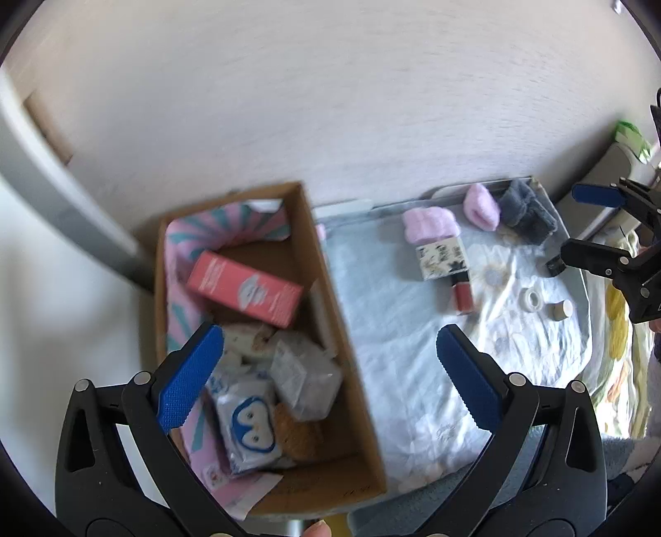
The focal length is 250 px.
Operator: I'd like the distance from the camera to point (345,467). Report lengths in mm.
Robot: It's roughly 206 millimetres from the lens.
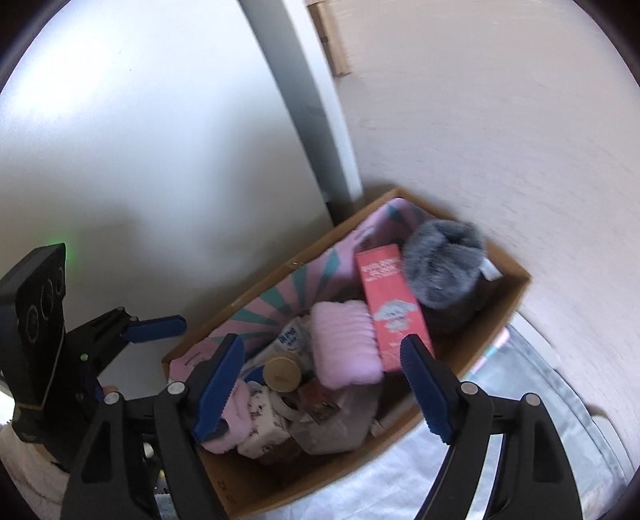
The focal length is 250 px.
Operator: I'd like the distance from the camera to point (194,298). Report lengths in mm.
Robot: It's roughly 293 millimetres from the lens.
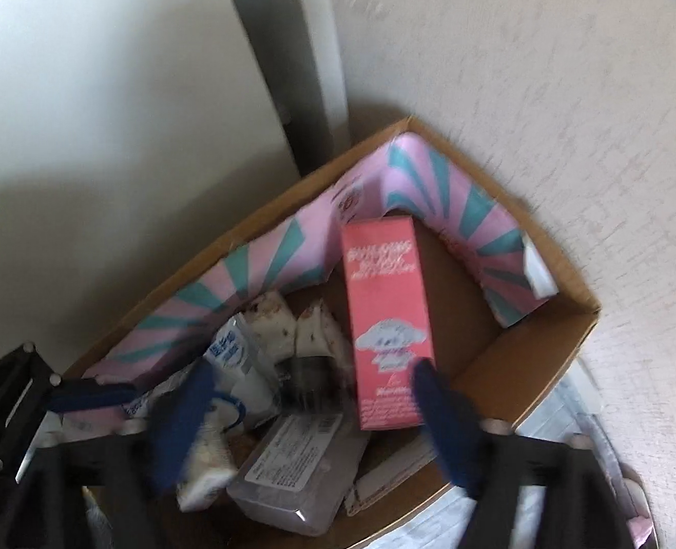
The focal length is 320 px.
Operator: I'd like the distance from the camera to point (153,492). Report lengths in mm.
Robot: It's roughly 55 millimetres from the lens.
